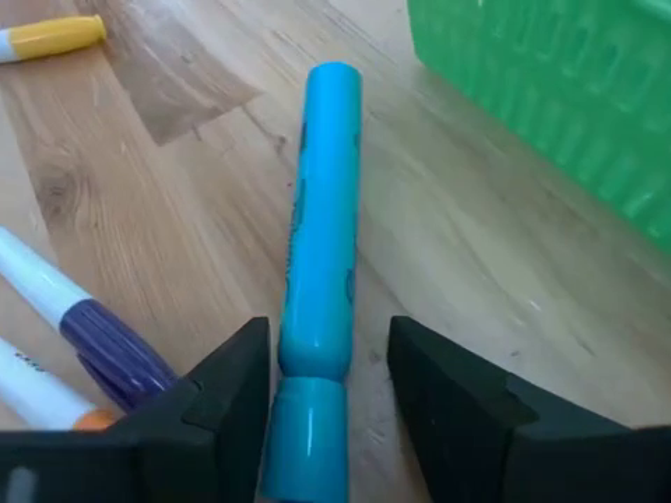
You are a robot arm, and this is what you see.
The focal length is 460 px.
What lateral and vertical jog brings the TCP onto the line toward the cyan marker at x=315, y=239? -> Left by 4 mm, up by 21 mm.
